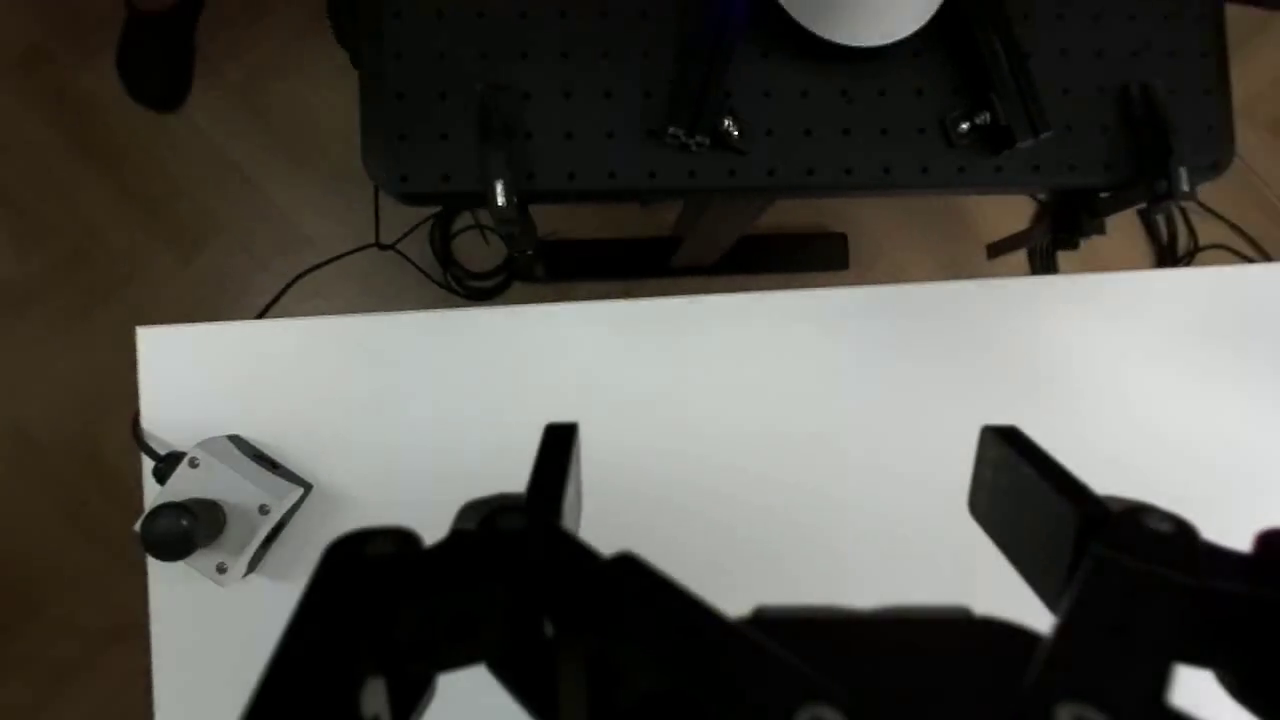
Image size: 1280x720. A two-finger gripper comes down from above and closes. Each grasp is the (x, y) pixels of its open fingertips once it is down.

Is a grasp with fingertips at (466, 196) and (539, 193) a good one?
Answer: Yes

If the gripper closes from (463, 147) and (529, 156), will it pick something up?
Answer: Yes

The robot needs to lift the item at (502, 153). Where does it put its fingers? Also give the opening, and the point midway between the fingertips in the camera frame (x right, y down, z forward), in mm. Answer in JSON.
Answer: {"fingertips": [[468, 158], [526, 154]], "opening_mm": 42, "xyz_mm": [-106, -150, 530]}

